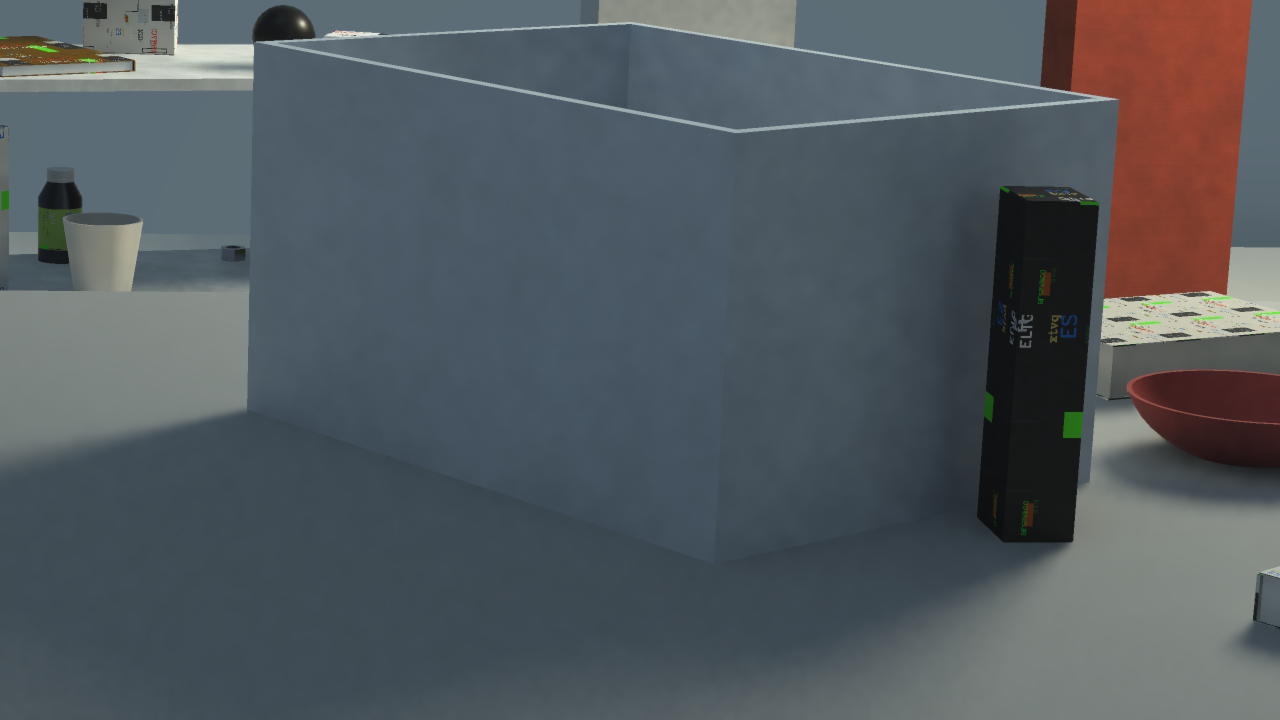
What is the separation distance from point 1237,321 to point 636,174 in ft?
2.101

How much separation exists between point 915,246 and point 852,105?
25.0 centimetres

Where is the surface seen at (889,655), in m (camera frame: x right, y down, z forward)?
(0.115, 0.137, 1.437)

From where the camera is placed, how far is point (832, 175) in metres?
1.580

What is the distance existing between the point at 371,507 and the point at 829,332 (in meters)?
0.262

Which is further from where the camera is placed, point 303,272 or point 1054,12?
point 1054,12

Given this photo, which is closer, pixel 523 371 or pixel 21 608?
pixel 21 608

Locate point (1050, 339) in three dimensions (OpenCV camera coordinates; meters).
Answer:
(0.214, -0.011, 1.618)

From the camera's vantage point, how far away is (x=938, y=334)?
166.0cm

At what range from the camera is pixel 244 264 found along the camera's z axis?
3.444 metres

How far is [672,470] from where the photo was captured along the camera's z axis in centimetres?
158.9

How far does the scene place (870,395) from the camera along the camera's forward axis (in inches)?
64.25

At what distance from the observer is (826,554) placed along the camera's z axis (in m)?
1.601

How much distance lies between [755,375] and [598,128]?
15.3 cm

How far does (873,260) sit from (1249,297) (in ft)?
15.262

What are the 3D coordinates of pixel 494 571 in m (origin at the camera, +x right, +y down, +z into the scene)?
(-0.072, 0.105, 1.543)

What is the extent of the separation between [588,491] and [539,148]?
183mm

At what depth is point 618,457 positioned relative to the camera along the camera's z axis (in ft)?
5.308

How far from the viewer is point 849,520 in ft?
5.377

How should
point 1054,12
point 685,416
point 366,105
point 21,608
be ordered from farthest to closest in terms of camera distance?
point 1054,12, point 366,105, point 685,416, point 21,608

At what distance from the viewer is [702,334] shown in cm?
156.1

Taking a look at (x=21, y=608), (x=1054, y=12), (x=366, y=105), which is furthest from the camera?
(x=1054, y=12)
